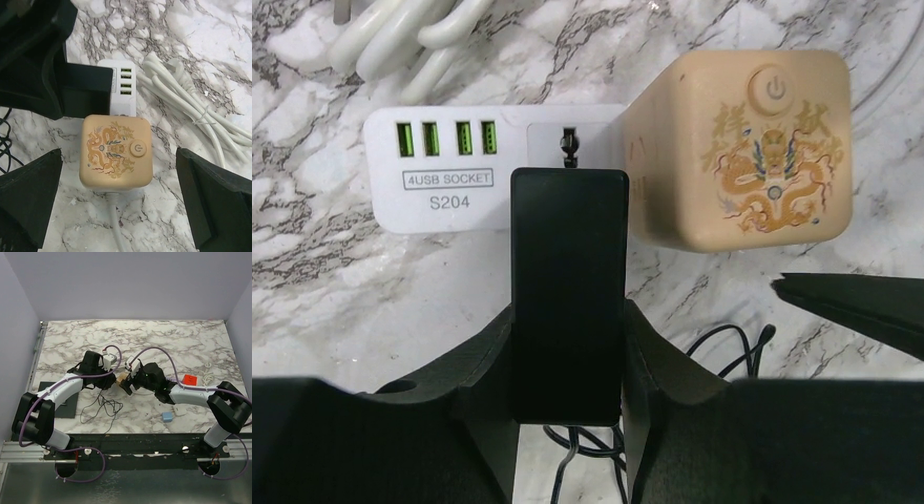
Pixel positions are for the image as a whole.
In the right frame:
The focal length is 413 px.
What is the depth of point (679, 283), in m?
0.22
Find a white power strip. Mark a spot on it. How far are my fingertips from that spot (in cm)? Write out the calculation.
Where the fingertips would meet: at (572, 309), depth ~ 14.9 cm
White power strip: at (442, 193), depth ~ 16.1 cm
Ahead = object depth - fingertip depth = 16.1 - 14.9 = 1.2 cm
Right of the fingertips ~ -5.2 cm
Down from the fingertips ~ -4.4 cm
Straight-line distance = sqrt(ahead**2 + right**2 + down**2) = sqrt(1.2**2 + (-5.2)**2 + (-4.4)**2) = 6.9 cm
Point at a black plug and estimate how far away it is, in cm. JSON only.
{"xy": [568, 232], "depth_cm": 10.5}
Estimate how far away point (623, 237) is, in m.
0.11
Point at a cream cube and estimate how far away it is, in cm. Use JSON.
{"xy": [740, 147], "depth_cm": 11.4}
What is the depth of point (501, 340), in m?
0.10
